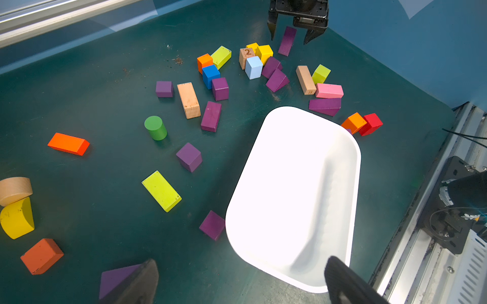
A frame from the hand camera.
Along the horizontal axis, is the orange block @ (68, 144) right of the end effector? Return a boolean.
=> False
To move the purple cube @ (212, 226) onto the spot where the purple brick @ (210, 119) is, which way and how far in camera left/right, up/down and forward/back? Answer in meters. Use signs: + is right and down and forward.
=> -0.017, -0.161, 0.085
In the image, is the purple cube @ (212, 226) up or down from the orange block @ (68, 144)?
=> down
